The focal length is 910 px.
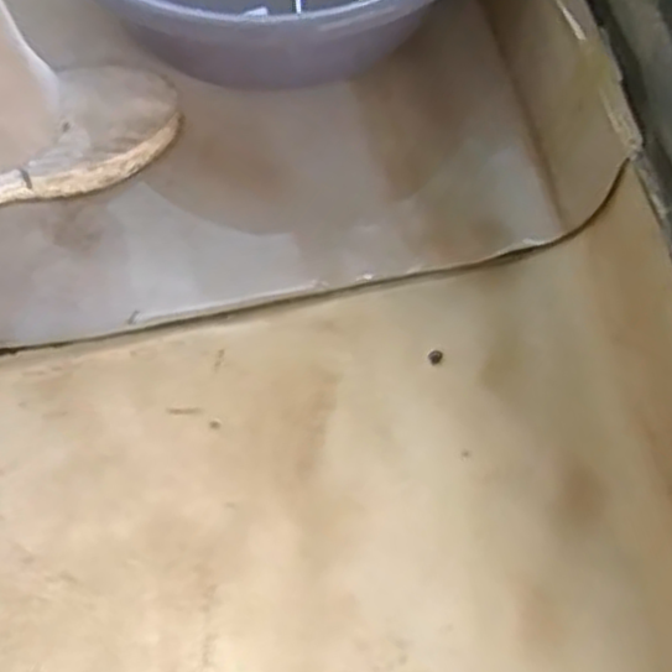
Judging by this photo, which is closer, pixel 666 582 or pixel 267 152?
pixel 666 582

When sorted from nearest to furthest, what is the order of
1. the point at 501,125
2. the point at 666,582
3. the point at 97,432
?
the point at 666,582
the point at 97,432
the point at 501,125

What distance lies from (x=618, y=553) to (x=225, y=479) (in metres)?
0.240

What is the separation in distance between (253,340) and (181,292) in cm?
6.3

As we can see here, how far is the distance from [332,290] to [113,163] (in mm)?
190

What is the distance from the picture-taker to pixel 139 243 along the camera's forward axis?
65.1cm

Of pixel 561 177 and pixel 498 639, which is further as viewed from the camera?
pixel 561 177

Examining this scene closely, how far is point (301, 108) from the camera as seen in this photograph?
69.4cm

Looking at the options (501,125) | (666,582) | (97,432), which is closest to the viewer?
(666,582)

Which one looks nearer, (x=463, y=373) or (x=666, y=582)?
(x=666, y=582)

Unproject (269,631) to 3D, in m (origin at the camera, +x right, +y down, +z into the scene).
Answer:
(-0.038, 0.168, 0.551)

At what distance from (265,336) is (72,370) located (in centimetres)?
12.8

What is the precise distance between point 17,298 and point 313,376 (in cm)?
21.2

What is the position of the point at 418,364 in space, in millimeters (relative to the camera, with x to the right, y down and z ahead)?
(55, 18, 609)

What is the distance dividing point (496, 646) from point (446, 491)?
0.091 metres

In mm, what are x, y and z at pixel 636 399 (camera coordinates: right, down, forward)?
(187, 38, 571)

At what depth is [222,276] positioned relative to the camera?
25.07 inches

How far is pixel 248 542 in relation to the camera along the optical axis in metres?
0.570

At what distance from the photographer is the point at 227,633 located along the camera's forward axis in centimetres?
55.0

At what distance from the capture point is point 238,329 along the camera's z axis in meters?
0.621

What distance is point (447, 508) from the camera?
0.576 metres

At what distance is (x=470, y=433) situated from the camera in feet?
1.935

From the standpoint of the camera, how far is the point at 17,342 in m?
0.620
